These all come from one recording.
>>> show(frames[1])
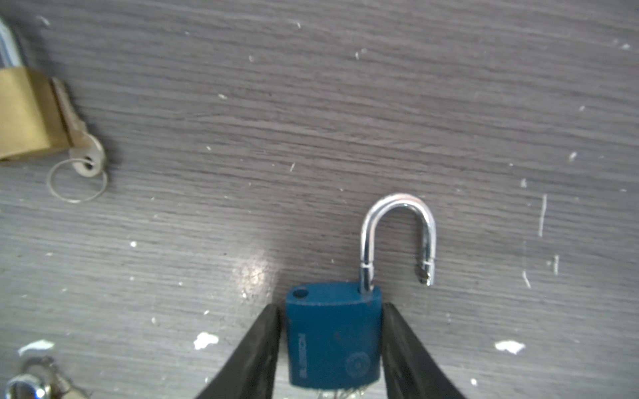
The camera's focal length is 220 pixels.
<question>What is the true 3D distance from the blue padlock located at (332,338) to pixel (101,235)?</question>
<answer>Approx. 10.2 cm.</answer>
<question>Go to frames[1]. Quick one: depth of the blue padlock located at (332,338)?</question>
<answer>Approx. 8.4 cm.</answer>
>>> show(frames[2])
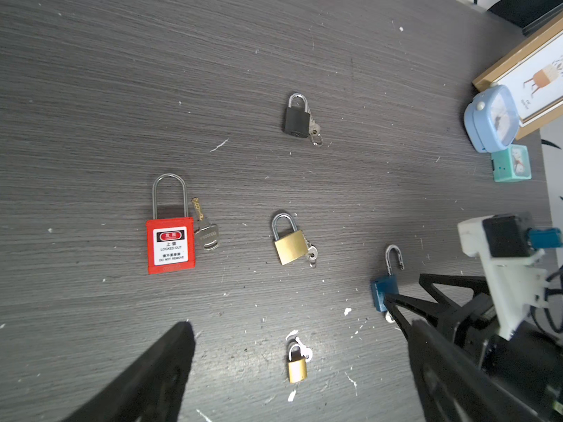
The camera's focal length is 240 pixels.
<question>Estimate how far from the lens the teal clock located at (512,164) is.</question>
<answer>Approx. 38.6 cm.</answer>
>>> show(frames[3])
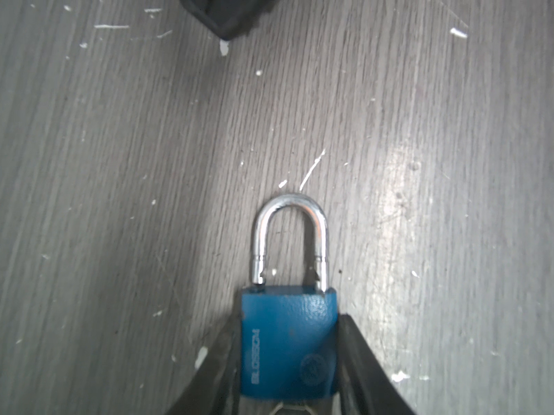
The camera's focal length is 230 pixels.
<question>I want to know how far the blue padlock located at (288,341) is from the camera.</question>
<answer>Approx. 8.6 cm.</answer>
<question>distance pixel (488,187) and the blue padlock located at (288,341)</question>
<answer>Approx. 10.8 cm.</answer>
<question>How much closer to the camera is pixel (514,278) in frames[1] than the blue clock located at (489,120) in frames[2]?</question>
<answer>25.5 cm.</answer>
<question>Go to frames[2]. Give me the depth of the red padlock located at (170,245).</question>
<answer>Approx. 22.5 cm.</answer>
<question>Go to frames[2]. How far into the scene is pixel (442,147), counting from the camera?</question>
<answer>Approx. 37.6 cm.</answer>
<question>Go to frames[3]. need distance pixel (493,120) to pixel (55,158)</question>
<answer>Approx. 20.6 cm.</answer>
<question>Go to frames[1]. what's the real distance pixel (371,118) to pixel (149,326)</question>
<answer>Approx. 12.7 cm.</answer>
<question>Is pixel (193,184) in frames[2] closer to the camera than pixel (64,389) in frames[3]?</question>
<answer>Nope.</answer>
